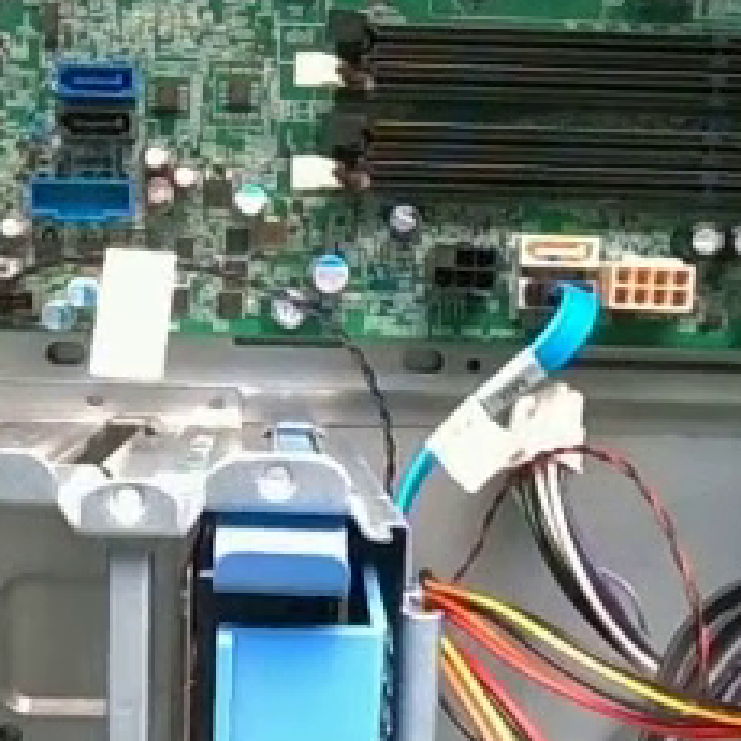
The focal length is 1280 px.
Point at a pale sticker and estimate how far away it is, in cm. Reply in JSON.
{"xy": [130, 323], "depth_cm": 22.9}
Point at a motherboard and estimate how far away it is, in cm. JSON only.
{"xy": [404, 40], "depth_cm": 27.4}
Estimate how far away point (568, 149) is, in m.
0.279
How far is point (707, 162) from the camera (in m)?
0.279
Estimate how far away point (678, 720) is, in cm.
24.6
